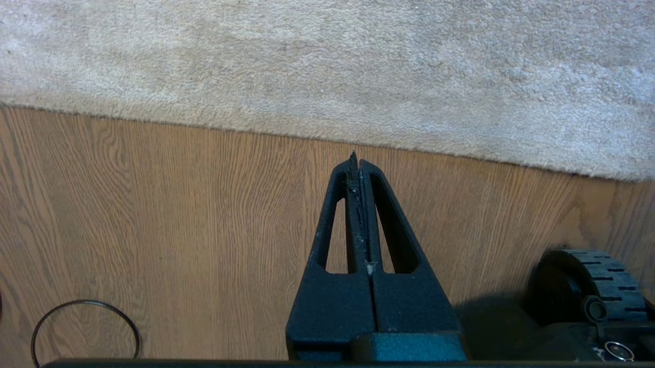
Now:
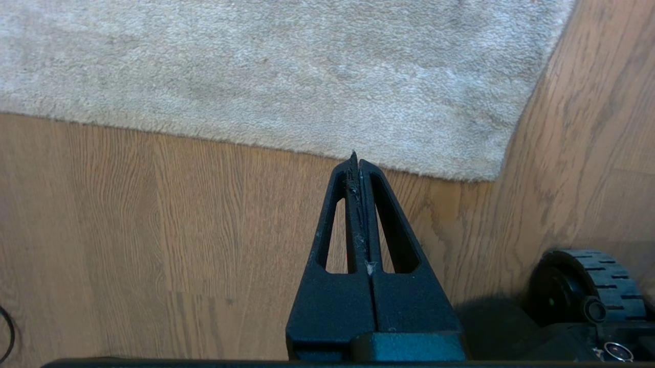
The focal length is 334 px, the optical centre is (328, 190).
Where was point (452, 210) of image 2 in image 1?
[603, 210]
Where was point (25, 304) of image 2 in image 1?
[150, 314]
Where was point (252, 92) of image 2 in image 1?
[421, 95]
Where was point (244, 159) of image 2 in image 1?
[399, 163]
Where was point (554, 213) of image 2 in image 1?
out of view
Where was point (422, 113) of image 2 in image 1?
[600, 113]
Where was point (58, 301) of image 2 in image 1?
[183, 310]
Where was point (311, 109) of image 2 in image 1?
[480, 111]
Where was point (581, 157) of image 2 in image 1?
out of view
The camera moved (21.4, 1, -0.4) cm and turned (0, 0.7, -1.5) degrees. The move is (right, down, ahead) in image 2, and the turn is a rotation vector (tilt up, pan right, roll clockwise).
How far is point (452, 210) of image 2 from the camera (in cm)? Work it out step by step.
Same point in image 1: (603, 210)
Lens distortion: small
Corrected for the turn = (603, 210) rotated by (0, -0.7, 1.5) degrees = (596, 217)
Shift in x = 596 - 452 = 144 px
Pixels from centre = 596 - 328 = 268 px
Depth = (focal length * move right - pixels from centre * move ahead) / shift = (334 * 21.4 - 268 * (-0.4)) / 144 = (7147.6 - (-107.2)) / 144 = 7254.8 / 144 = 50.4 cm
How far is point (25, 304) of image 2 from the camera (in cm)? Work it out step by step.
Same point in image 1: (150, 314)
Lens distortion: small
Corrected for the turn = (150, 314) rotated by (0, -0.7, 1.5) degrees = (142, 310)
Shift in x = 142 - 25 = 117 px
Pixels from centre = 142 - 328 = -186 px
Depth = (focal length * move right - pixels from centre * move ahead) / shift = (334 * 21.4 - (-186) * (-0.4)) / 117 = (7147.6 - 74.4) / 117 = 7073.2 / 117 = 60.5 cm
